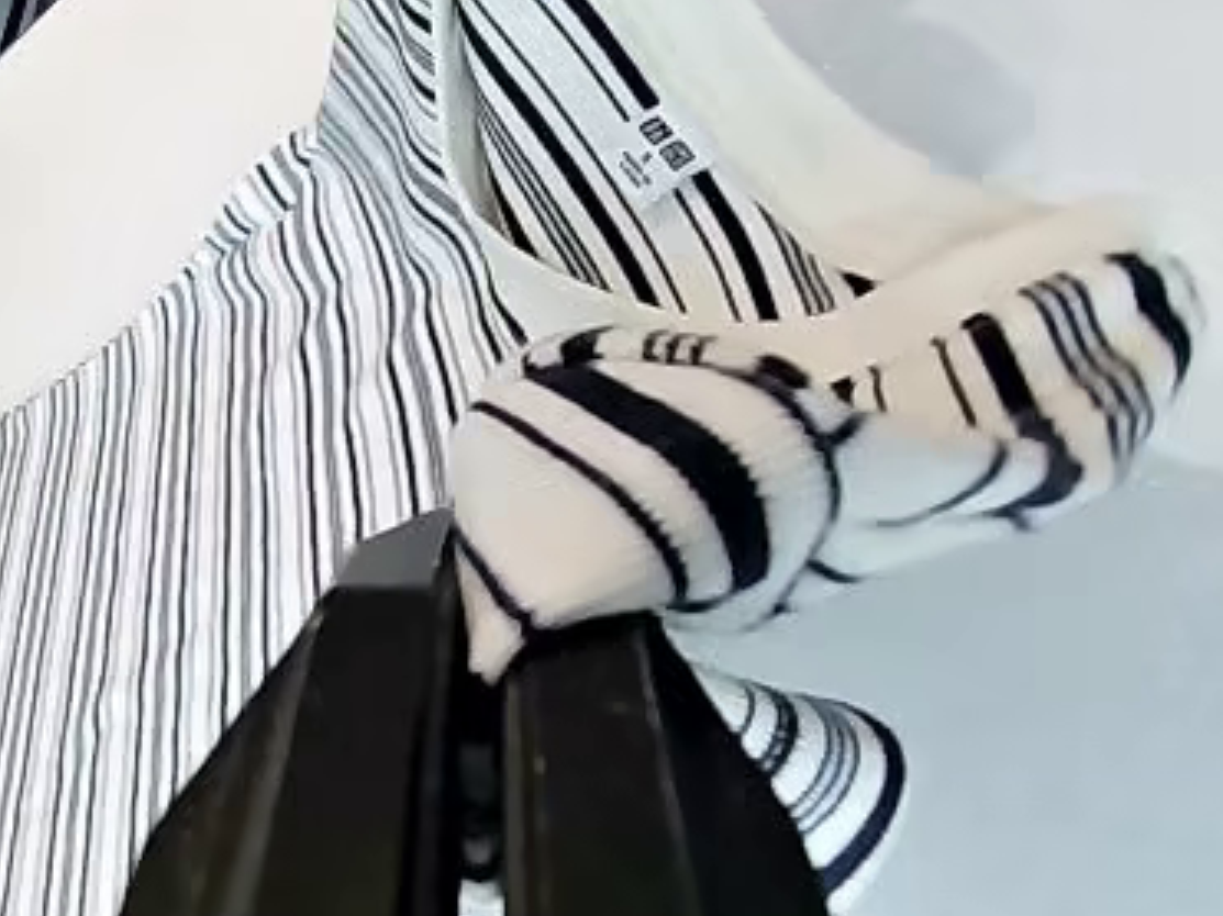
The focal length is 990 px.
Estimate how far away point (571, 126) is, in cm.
17.7
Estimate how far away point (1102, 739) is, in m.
0.161
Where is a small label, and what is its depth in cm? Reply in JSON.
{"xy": [657, 156], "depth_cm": 17.4}
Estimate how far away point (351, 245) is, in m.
0.358
